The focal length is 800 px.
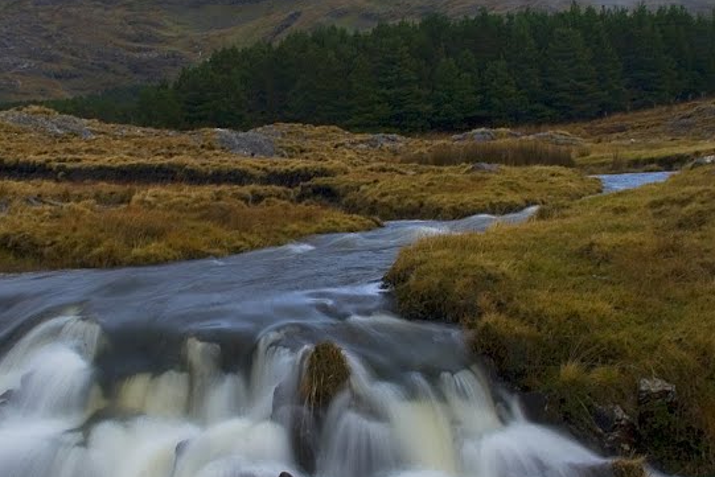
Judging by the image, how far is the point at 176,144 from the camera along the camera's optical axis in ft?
197

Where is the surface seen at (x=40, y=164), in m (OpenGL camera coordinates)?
(-18.50, 4.31, -45.21)

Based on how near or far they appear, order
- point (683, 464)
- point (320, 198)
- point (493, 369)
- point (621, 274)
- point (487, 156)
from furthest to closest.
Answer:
point (487, 156) > point (320, 198) > point (621, 274) > point (493, 369) > point (683, 464)

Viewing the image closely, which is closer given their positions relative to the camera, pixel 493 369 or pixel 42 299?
pixel 493 369

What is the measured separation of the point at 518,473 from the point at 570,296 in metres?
4.24

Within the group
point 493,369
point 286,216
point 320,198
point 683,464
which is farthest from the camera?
point 320,198

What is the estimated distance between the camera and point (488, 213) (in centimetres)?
3068

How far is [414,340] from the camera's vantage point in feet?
42.8

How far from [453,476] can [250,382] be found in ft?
11.1

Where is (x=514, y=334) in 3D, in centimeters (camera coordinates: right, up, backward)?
(238, -148, -1239)

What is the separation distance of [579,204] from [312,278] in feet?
33.9

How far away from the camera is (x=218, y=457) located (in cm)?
992

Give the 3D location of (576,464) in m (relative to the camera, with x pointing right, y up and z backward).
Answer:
(2.65, -2.75, -9.92)

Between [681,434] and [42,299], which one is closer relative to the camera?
[681,434]

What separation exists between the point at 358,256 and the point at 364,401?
10478mm

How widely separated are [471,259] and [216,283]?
19.3 ft

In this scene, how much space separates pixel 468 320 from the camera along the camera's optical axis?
44.0ft

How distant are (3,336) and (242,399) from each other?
17.8 ft

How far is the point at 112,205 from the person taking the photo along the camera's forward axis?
3007cm

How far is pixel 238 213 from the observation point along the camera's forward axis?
2696 cm

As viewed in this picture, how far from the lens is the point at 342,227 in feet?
89.7

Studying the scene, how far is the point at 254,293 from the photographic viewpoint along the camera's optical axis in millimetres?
16480

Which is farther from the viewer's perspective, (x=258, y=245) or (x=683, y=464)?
(x=258, y=245)
